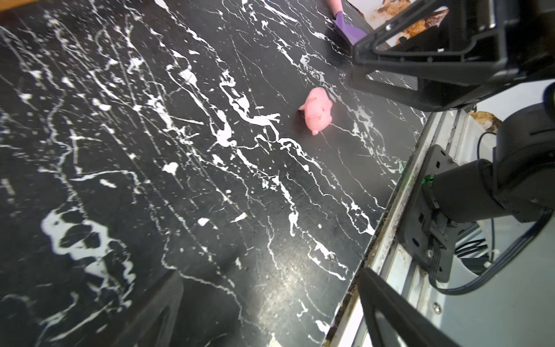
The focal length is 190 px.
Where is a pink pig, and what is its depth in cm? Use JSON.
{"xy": [316, 107], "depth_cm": 22.3}
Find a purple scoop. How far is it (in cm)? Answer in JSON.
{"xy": [353, 34], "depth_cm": 35.2}
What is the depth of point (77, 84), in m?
0.163
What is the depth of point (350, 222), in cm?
21.3
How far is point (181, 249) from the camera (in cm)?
14.7
